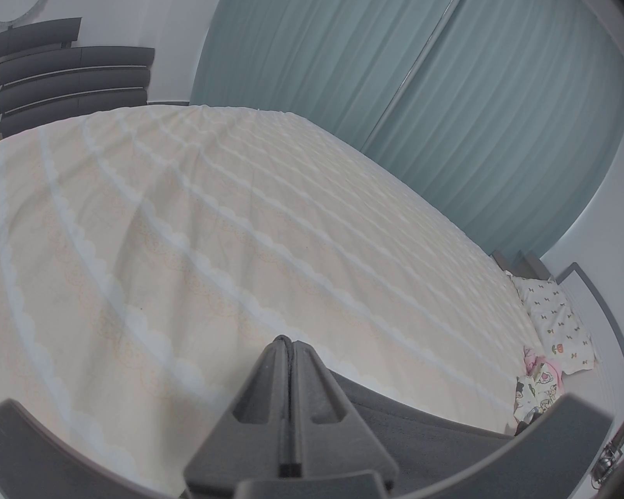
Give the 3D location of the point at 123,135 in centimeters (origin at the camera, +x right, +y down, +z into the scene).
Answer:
(-30.7, -18.9, 21.7)

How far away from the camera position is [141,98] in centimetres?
103.4

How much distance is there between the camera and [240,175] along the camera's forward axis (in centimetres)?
29.8

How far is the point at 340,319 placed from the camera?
205 mm

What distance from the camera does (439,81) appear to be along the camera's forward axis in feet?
2.89

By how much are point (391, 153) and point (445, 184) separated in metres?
0.43

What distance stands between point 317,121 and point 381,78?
523 millimetres

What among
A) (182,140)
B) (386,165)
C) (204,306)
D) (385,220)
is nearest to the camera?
(204,306)

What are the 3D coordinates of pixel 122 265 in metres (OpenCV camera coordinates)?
(-0.150, 0.015, 0.119)

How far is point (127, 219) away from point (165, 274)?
7.5cm

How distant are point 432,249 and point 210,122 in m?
0.65

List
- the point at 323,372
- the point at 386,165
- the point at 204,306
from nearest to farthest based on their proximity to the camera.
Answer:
the point at 323,372 → the point at 204,306 → the point at 386,165

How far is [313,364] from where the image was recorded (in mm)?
77

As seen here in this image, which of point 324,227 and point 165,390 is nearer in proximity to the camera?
point 165,390

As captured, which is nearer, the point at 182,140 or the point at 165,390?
the point at 165,390

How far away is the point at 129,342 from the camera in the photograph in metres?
0.10

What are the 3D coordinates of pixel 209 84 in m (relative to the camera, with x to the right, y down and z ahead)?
(-0.899, -1.512, 1.347)

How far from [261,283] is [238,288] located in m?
0.02

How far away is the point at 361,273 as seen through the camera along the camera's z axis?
10.85 inches

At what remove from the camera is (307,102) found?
1232 millimetres

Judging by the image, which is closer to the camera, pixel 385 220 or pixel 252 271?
pixel 252 271

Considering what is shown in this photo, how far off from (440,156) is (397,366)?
4.553ft

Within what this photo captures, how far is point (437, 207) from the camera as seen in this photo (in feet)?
4.25
